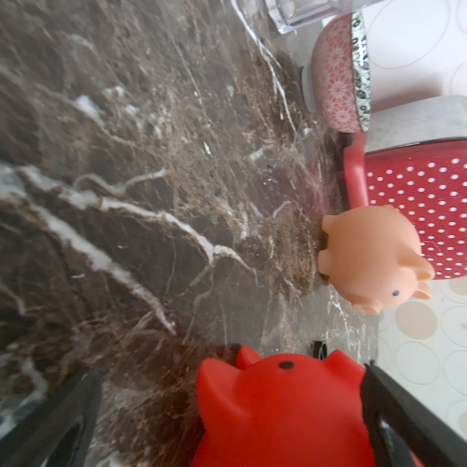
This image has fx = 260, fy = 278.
A curtain is raised over the photo from its bottom edge. Which of the pale pink piggy bank near [374, 265] or the red plastic piggy bank near [280, 407] gets covered first?
Answer:
the red plastic piggy bank
Is this statement false or true: the pale pink piggy bank near [374, 265] is not to the right of the red plastic piggy bank near [280, 407]?
Answer:
false
